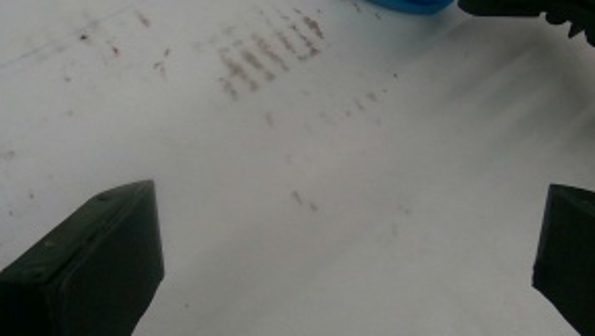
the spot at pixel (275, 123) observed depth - 24 centimeters
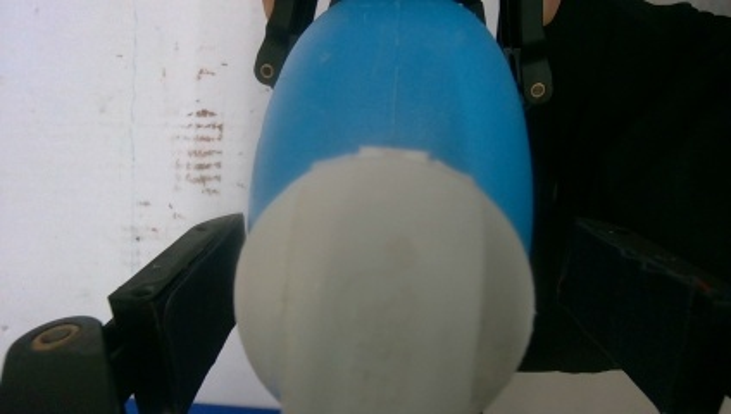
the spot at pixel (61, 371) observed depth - 6 centimeters
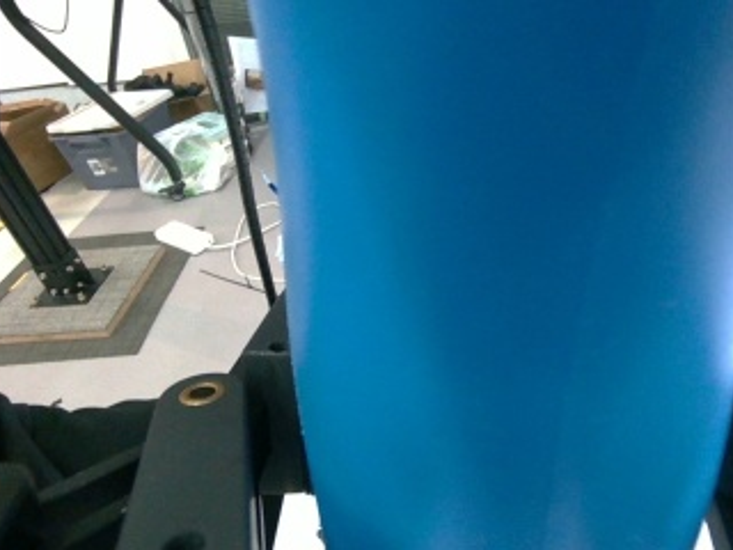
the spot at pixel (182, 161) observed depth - 227 centimeters
